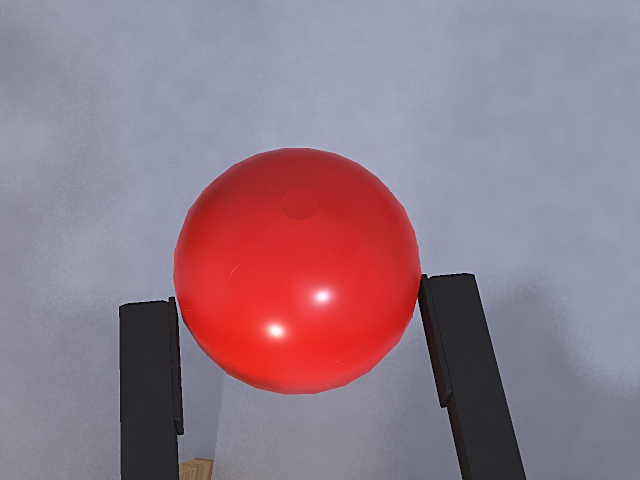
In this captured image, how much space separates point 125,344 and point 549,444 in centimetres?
91.2

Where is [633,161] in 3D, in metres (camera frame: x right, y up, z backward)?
(0.384, 0.096, -1.140)

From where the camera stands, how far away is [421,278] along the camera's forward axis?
266 millimetres

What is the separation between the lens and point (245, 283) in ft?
0.77

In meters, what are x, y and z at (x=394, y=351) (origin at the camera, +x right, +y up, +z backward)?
(0.088, -0.132, -1.098)

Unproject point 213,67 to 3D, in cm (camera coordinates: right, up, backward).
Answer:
(-13.3, 21.6, -116.2)

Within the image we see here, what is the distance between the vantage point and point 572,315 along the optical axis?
110.6 centimetres

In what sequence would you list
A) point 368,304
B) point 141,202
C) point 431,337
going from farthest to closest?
point 141,202 → point 431,337 → point 368,304

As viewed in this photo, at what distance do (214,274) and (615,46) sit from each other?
104.1 cm

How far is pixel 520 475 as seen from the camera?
235 millimetres

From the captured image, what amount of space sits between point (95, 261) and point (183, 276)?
2.956 feet

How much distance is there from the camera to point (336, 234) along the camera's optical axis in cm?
23.6

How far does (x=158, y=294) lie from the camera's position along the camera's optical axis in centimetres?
111.1

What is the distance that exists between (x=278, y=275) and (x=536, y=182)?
94.7 cm

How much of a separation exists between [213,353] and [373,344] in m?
0.04

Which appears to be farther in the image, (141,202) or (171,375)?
(141,202)

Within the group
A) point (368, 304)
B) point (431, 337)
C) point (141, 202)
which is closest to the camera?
point (368, 304)

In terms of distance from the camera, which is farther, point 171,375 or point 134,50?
point 134,50

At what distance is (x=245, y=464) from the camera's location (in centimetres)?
107.5

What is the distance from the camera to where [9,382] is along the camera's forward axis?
1093 mm

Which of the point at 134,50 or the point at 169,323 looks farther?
the point at 134,50

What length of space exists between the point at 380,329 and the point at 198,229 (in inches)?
2.15

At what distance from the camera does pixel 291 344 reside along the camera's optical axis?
0.775ft
